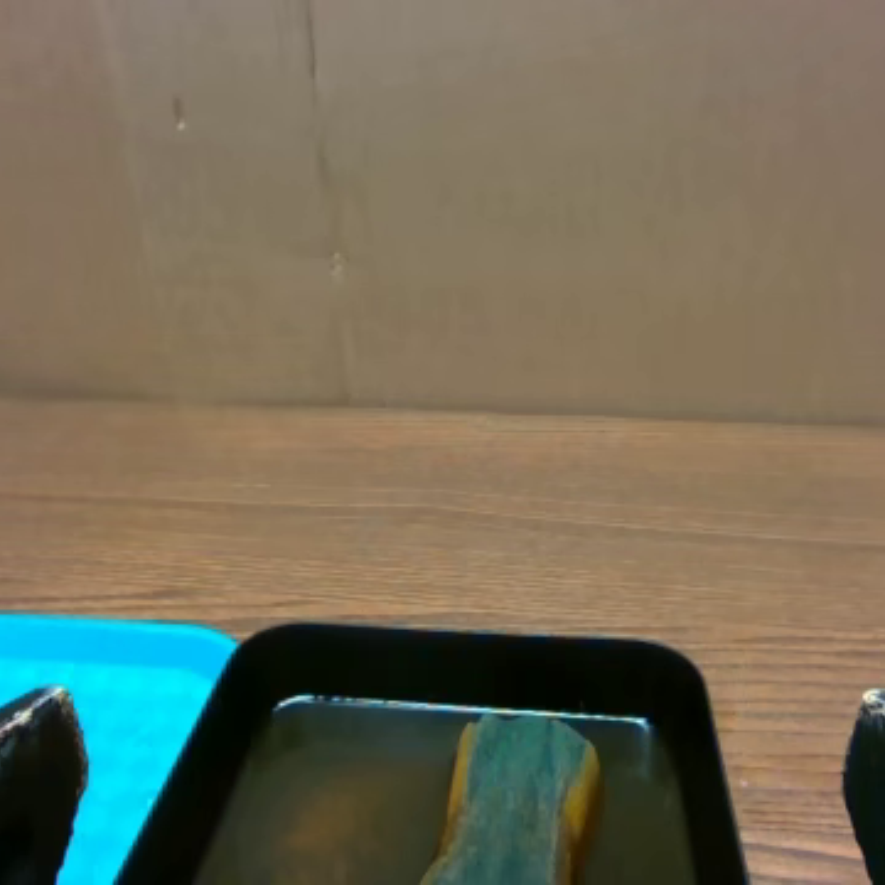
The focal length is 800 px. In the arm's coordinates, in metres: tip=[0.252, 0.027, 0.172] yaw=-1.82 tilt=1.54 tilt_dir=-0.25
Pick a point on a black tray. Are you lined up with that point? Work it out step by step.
Black tray: pixel (338, 684)
Going straight down, the gripper lands: below the picture
Gap right in the picture ≈ -0.056 m
Gap up in the picture ≈ 0.192 m
Picture right, in the arm's axes = (cos(yaw), sin(yaw)) = (cos(-1.82), sin(-1.82)) = (-0.247, -0.969)
Picture up, in the arm's axes = (-sin(yaw), cos(yaw)) = (0.969, -0.247)
Move = gap right × picture right + gap up × picture up = -0.056 × (-0.247, -0.969) + 0.192 × (0.969, -0.247) = (0.200, 0.007) m
Goal = tip + move = (0.252, 0.027) + (0.200, 0.007) = (0.452, 0.034) m
Distance to move = √(0.200² + 0.007²) = 0.200 m
Lined up (within 0.02 m)? 0.200 ≥ 0.02, so no
